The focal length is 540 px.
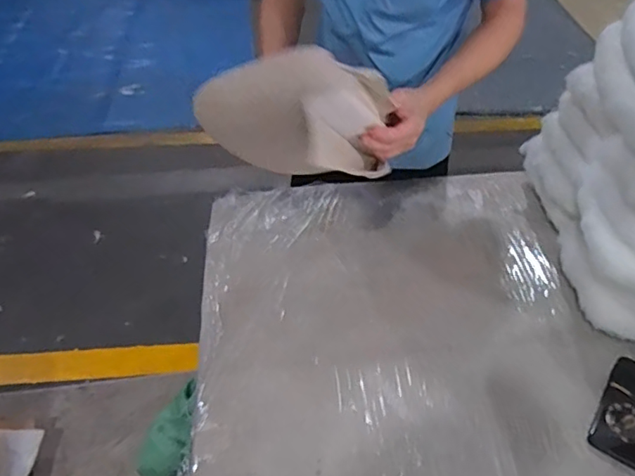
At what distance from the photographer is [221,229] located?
1035mm

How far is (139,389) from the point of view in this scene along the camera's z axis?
167.2 cm

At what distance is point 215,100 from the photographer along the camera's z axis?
672 millimetres

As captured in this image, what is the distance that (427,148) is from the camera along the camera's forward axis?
1093 millimetres

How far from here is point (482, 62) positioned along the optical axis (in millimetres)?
905

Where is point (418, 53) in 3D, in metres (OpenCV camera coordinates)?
(0.180, -0.330, 0.967)

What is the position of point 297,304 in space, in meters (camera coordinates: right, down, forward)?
(-0.032, 0.110, 0.896)

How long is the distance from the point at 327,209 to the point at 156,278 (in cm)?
111.9

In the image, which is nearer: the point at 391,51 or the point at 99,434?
the point at 391,51

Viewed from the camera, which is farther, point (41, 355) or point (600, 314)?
point (41, 355)

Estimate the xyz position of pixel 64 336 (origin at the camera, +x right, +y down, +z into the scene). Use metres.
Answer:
(-0.851, 0.332, 1.835)

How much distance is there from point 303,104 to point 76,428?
1356mm

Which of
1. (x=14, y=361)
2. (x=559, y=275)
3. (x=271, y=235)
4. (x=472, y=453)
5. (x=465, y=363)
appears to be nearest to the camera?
(x=472, y=453)

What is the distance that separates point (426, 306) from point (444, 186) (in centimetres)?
33.6

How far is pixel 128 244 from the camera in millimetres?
2112

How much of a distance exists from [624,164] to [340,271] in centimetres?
46.5

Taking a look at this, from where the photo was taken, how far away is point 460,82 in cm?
88.4

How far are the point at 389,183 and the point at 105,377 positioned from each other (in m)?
1.14

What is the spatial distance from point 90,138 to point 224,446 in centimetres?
237.6

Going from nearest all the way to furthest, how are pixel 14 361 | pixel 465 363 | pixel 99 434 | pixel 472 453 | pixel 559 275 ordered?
1. pixel 472 453
2. pixel 465 363
3. pixel 559 275
4. pixel 99 434
5. pixel 14 361

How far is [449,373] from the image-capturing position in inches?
31.23

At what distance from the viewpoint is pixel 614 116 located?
788 millimetres

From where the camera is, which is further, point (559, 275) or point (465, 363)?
point (559, 275)
